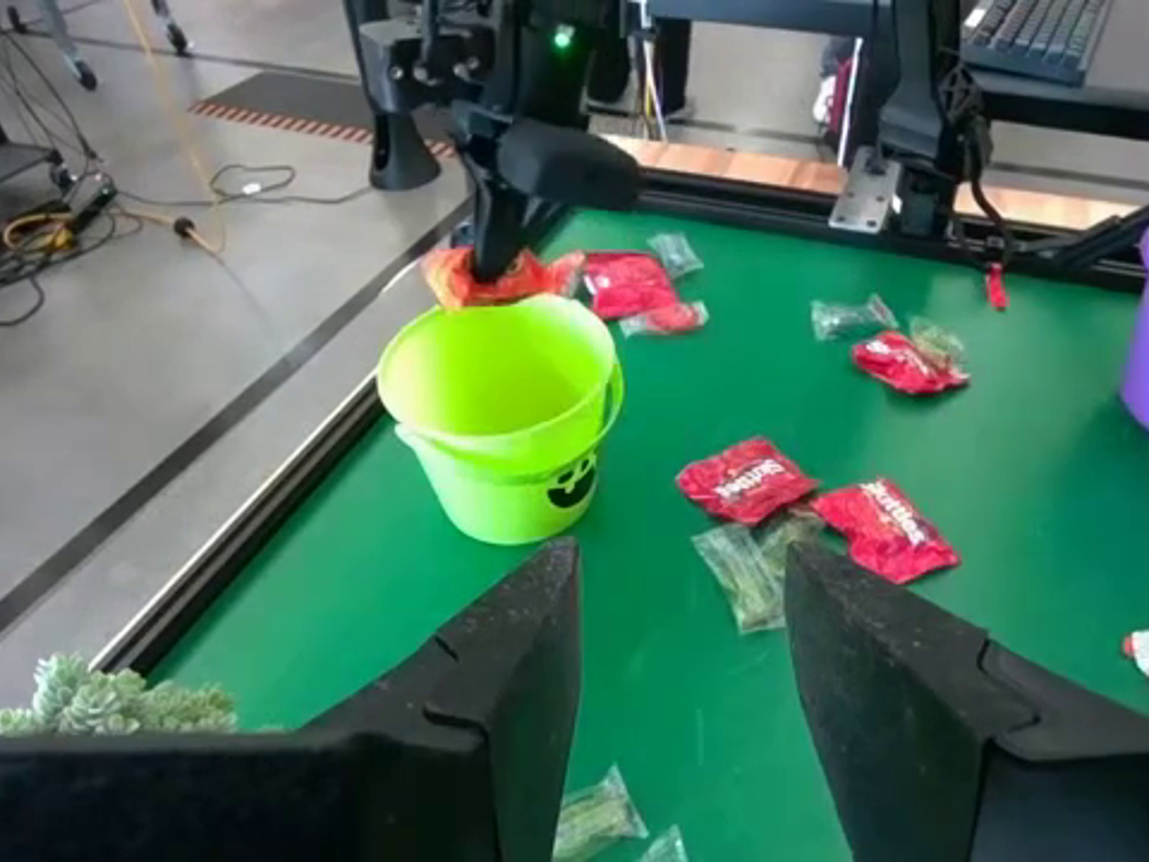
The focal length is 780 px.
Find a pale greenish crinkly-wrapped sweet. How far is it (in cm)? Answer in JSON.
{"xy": [728, 549], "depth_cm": 50.3}
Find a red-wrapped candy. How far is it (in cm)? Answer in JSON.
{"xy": [898, 547], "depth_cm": 49.6}
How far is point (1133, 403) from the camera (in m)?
0.573
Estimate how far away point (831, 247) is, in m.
0.771
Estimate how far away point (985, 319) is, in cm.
67.9
